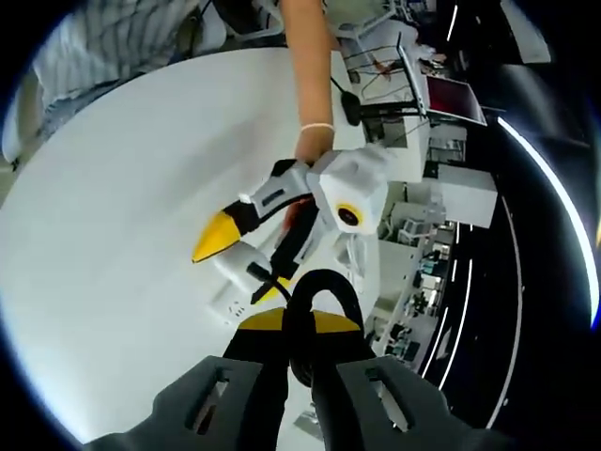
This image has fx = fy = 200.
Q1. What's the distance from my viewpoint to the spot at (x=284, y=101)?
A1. About 0.30 m.

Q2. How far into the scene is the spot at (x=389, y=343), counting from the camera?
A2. About 2.49 m.

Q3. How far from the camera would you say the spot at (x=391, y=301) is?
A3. It's about 2.67 m away.

